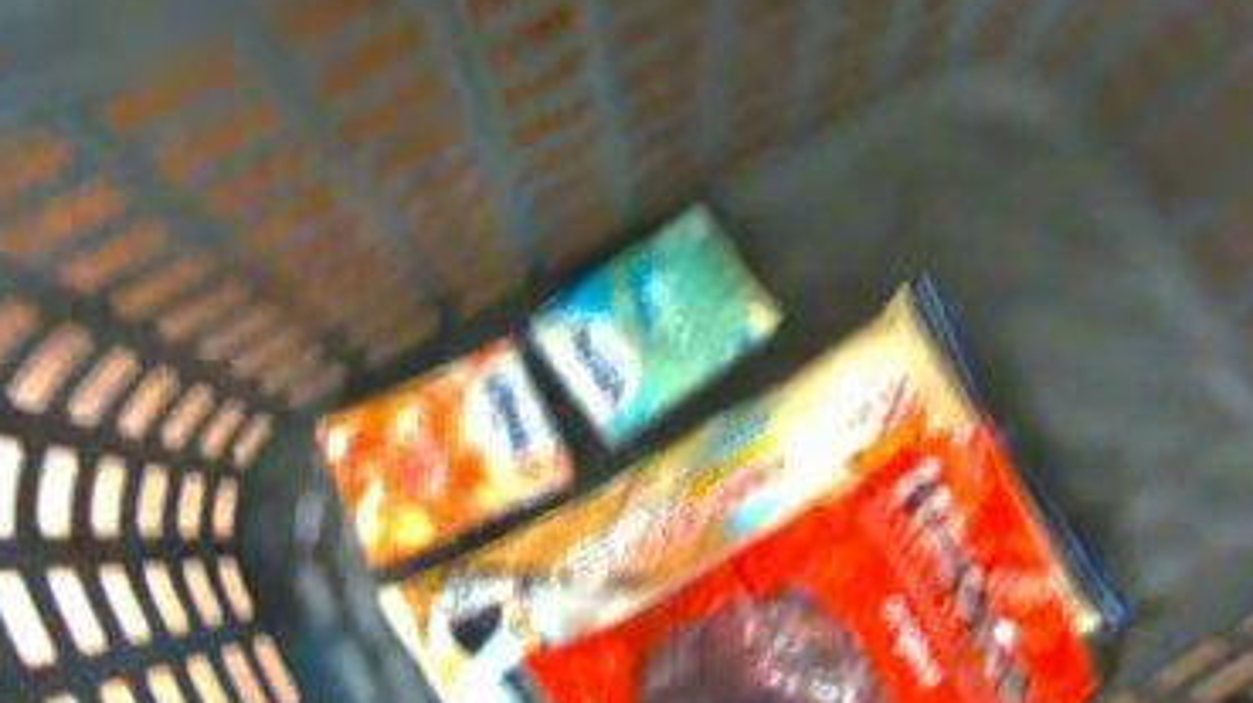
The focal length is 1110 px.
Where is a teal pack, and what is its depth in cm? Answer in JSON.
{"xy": [674, 310], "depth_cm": 38.5}
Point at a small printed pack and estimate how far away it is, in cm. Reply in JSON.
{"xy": [860, 660], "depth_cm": 35.3}
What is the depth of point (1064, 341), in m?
0.419
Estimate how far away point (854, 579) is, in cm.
36.0
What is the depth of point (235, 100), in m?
0.223
